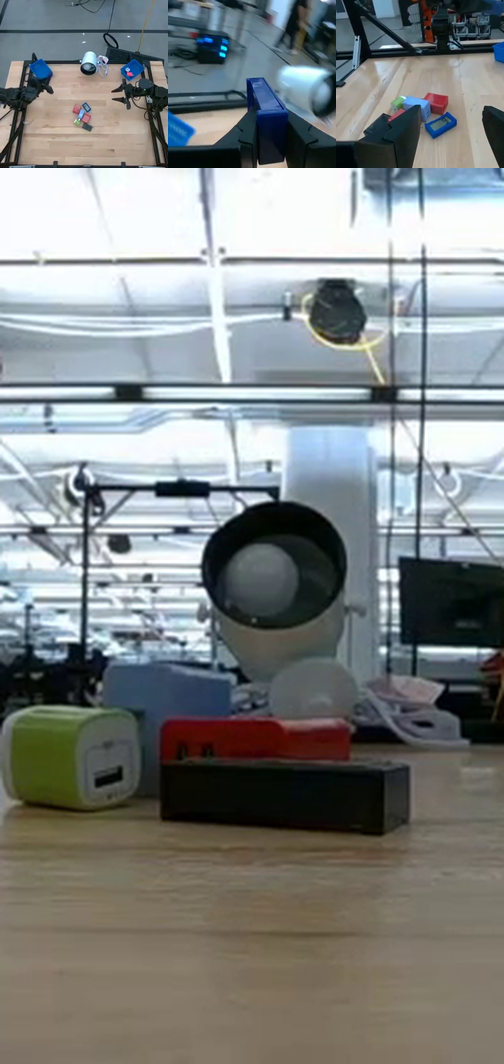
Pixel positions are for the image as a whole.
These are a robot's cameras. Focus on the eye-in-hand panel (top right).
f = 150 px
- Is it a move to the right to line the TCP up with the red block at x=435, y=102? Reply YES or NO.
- NO
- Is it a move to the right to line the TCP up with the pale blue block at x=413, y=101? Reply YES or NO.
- NO
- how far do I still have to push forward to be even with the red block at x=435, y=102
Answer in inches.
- About 9.0 inches along the axis.
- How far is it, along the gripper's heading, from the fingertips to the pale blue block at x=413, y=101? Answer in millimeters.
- 214 millimeters forward.
